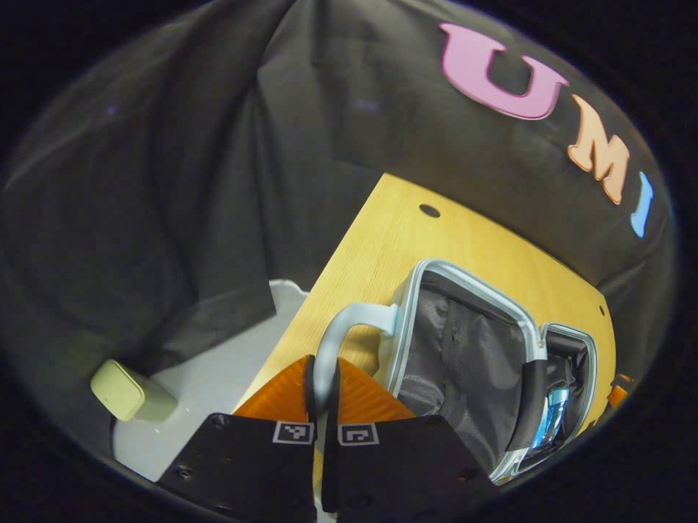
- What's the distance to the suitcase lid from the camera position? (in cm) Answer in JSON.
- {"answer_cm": 22.6}
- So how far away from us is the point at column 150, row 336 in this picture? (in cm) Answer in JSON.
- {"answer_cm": 47.3}
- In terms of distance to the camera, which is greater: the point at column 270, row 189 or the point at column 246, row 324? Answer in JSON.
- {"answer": "point at column 246, row 324"}
